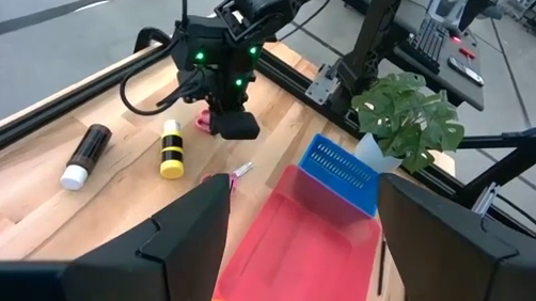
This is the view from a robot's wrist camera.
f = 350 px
**Question:** From where this photo was taken, how far away is the black bottle located at <85, 156>? Answer in centimeters.
**Answer:** 46.7 centimetres

**Question:** Tell me the sideways distance I'd have to cover to line up with the black bottle located at <85, 156>. Answer in centimeters.
**Answer:** 26.7 centimetres to the left

